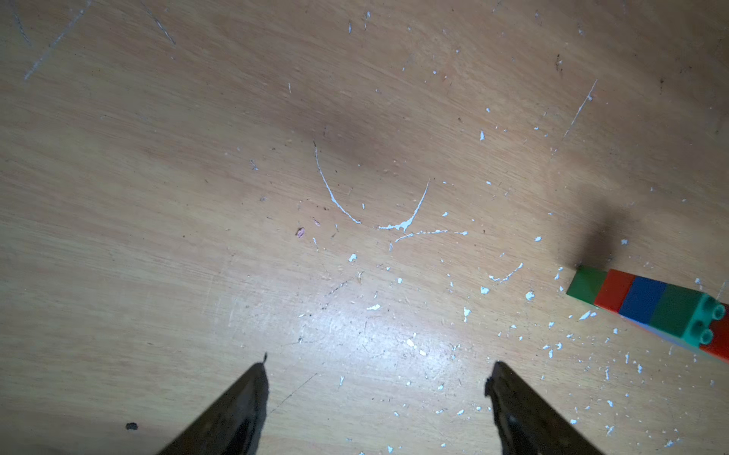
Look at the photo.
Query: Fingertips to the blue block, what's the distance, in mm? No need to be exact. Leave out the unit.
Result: 227
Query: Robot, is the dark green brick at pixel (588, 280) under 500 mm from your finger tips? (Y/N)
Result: Y.
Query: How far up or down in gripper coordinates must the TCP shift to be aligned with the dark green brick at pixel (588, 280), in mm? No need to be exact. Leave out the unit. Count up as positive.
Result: -63
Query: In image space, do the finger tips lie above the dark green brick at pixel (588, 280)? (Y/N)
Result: N.
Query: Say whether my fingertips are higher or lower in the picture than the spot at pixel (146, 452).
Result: Higher.
